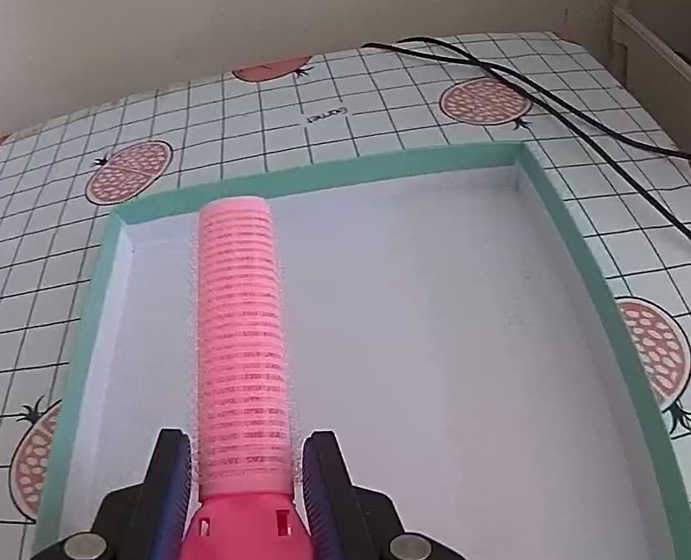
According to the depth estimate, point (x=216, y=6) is 0.445 metres from the camera.
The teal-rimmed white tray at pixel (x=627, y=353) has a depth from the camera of 0.194 metres.
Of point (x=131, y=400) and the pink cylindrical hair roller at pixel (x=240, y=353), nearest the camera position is the pink cylindrical hair roller at pixel (x=240, y=353).
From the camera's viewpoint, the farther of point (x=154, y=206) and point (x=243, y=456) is point (x=154, y=206).
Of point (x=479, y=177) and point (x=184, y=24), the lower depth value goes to point (x=479, y=177).
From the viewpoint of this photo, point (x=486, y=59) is 0.408 metres away.
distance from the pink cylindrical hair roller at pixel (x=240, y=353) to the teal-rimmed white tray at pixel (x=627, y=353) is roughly 0.155 metres
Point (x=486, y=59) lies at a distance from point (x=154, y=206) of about 0.292 metres.
